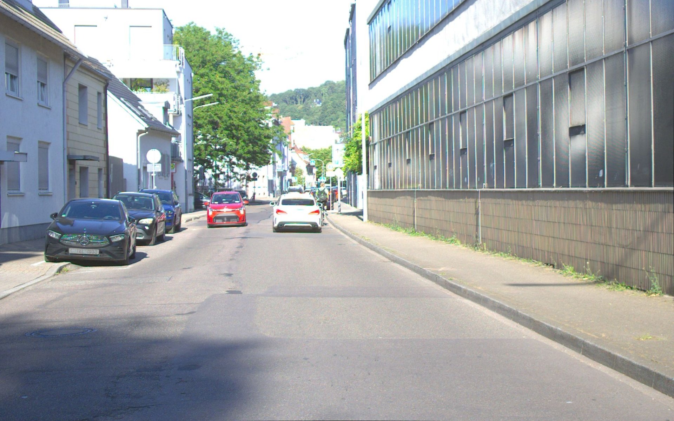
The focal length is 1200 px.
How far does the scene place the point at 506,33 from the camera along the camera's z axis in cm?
2499

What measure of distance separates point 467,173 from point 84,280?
1153 centimetres

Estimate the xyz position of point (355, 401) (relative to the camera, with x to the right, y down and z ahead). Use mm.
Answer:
(152, 1434, 8884)

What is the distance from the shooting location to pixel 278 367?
34.4ft

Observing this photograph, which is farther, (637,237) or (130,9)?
(130,9)

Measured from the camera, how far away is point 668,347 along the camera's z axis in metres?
11.2

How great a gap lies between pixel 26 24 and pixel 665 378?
27956 mm

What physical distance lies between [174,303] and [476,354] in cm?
662

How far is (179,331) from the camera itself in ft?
44.5

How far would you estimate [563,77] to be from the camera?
20536 mm

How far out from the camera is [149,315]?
15266mm

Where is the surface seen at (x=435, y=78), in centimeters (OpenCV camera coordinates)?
(294, -373, 3522)

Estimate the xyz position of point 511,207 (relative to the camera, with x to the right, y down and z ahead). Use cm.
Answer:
(361, 2, 2457)

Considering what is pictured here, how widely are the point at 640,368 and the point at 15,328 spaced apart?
7801 mm

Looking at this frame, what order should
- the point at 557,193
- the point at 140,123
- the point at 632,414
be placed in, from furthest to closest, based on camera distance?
the point at 140,123, the point at 557,193, the point at 632,414

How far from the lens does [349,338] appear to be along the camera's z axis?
509 inches

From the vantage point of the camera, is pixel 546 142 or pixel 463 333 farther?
pixel 546 142

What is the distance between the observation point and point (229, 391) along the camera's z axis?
9305mm

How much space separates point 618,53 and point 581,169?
257 cm

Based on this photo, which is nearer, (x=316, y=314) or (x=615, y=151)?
(x=316, y=314)

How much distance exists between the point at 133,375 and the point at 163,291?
29.3 feet

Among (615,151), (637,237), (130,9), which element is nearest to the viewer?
(637,237)

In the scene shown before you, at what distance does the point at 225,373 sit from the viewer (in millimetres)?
10107
